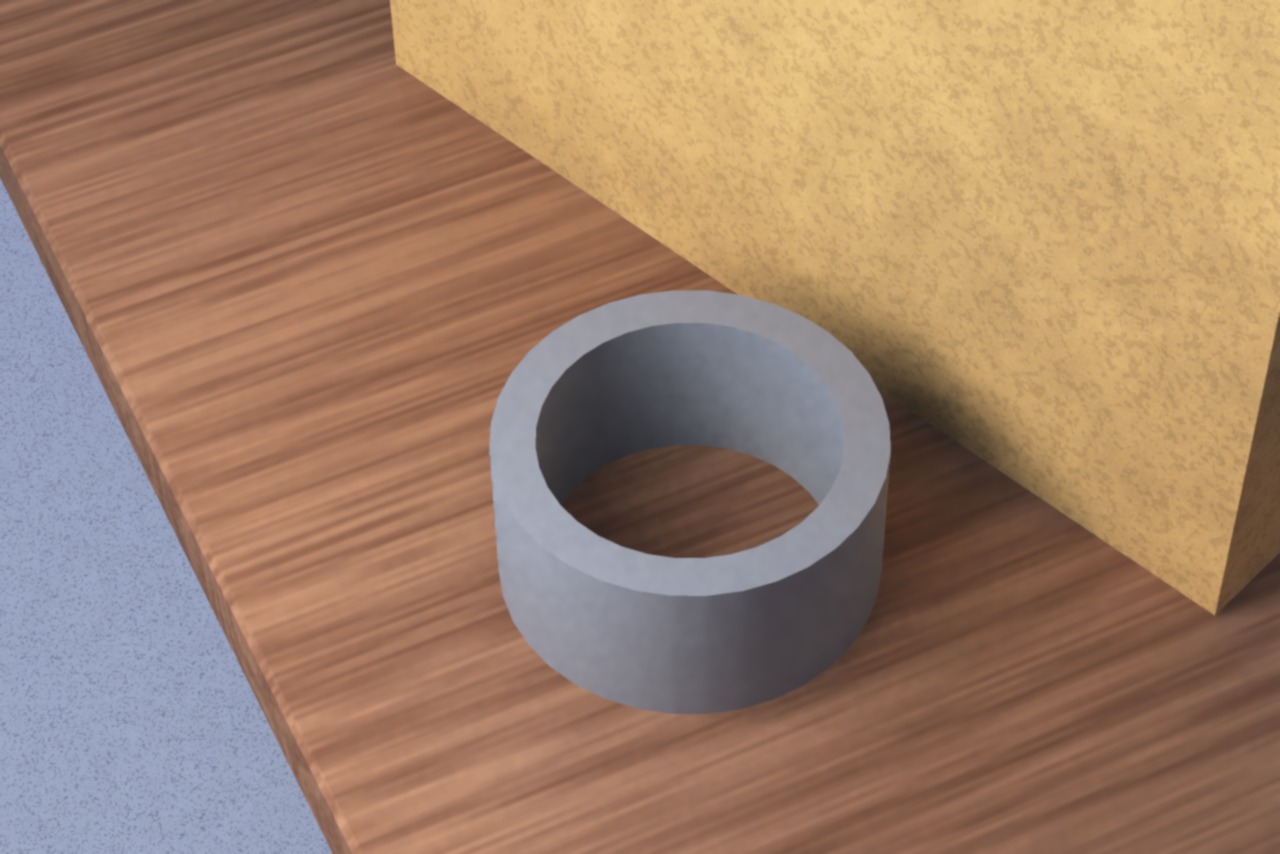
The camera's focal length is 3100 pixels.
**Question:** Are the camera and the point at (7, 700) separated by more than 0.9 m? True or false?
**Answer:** True.

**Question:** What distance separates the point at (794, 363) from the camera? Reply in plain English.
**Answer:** 0.782 m, roughly.

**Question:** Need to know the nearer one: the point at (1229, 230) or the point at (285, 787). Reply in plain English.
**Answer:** The point at (1229, 230), I think.

